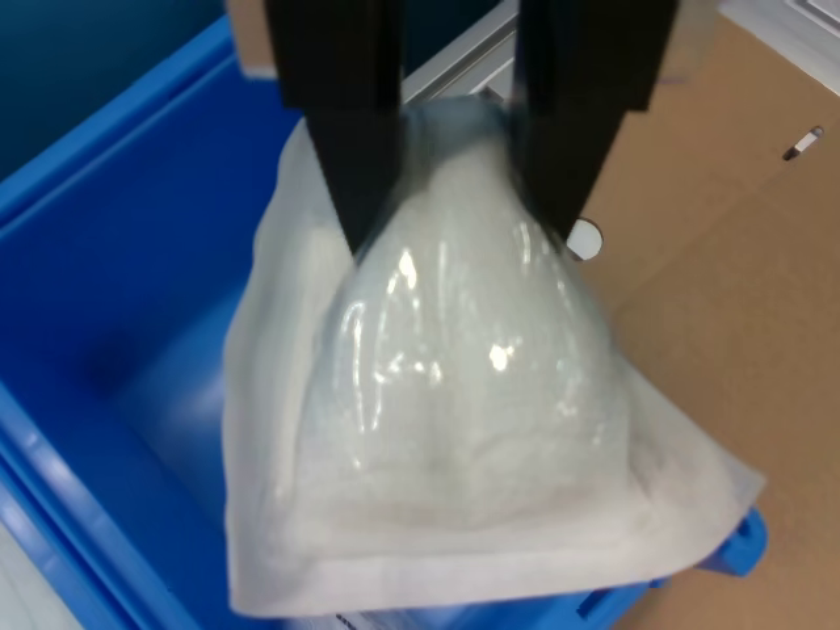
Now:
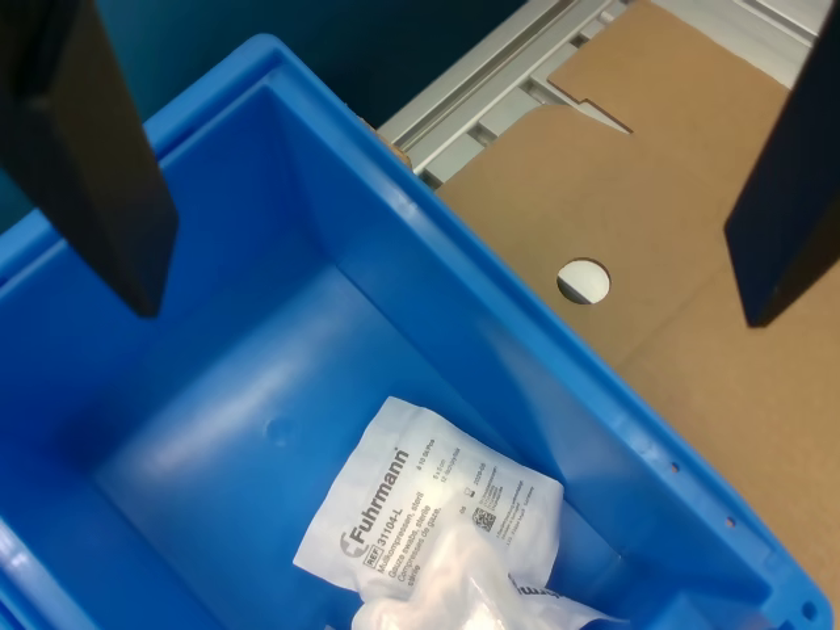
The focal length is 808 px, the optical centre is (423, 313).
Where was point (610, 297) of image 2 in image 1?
[602, 254]
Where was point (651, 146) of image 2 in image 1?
[652, 113]
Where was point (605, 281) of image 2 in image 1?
[598, 241]
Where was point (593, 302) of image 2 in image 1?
[585, 259]
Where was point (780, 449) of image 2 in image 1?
[754, 402]
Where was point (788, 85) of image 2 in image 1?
[788, 58]
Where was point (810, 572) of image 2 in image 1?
[774, 516]
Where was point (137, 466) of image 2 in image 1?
[153, 393]
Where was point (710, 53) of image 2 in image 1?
[715, 24]
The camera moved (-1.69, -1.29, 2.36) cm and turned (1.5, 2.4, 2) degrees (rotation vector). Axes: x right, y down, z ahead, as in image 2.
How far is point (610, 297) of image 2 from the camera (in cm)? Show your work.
Same point in image 1: (602, 254)
Lens distortion: small
Corrected for the turn = (602, 254) rotated by (-1.5, -2.4, -2) degrees = (565, 270)
Parallax in x = 565 - 610 = -45 px
Pixels from centre = 565 - 423 = 142 px
Depth = (focal length * move right - pixels from centre * move ahead) / parallax = (808 * (-1.69) - 142 * 2.36) / (-45) = (-1365.52 - 335.12) / (-45) = -1700.64 / (-45) = 37.8 cm
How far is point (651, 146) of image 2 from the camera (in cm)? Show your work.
Same point in image 1: (652, 113)
Lens distortion: small
Corrected for the turn = (652, 113) rotated by (-1.5, -2.4, -2) degrees = (608, 130)
Parallax in x = 608 - 651 = -43 px
Pixels from centre = 608 - 423 = 185 px
Depth = (focal length * move right - pixels from centre * move ahead) / parallax = (808 * (-1.69) - 185 * 2.36) / (-43) = (-1365.52 - 436.6) / (-43) = -1802.12 / (-43) = 41.9 cm
